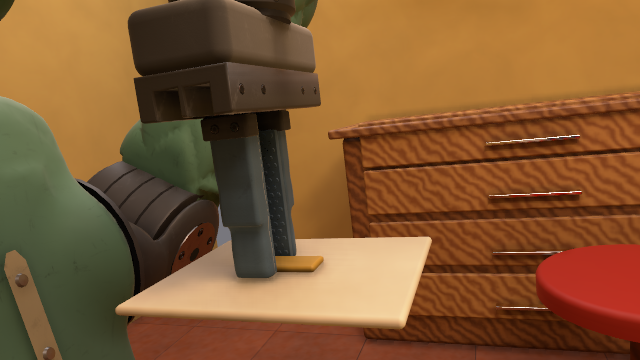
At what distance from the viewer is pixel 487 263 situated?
161.0cm

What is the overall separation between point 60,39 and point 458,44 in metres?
1.778

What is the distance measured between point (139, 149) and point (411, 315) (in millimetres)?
1484

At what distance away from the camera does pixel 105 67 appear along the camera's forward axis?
223.3cm

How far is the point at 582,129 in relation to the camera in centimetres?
143.9

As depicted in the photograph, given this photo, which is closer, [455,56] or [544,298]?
[544,298]

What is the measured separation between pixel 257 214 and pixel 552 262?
3.559 feet

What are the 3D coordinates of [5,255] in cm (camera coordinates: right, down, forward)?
(-21.0, 5.0, 30.4)

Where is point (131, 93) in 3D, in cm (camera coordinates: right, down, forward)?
(-98.8, -45.4, 238.8)

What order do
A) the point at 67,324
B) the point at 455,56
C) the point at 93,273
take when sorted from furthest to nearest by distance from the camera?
the point at 455,56, the point at 93,273, the point at 67,324

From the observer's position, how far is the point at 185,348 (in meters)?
1.953

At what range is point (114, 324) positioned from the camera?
0.382 m

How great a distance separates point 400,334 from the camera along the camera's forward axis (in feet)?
5.843

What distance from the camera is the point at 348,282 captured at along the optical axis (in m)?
0.218

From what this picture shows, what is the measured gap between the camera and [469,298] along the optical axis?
1.654 m

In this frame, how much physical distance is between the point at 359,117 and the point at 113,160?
1.238 meters

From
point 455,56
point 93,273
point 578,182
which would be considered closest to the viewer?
point 93,273

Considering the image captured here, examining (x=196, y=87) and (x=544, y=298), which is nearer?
(x=196, y=87)

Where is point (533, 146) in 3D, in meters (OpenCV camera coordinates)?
(0.700, -0.110, 1.494)

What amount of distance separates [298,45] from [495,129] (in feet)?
4.619

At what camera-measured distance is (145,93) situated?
0.638ft

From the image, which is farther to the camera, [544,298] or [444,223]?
[444,223]

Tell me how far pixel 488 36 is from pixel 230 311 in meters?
2.124
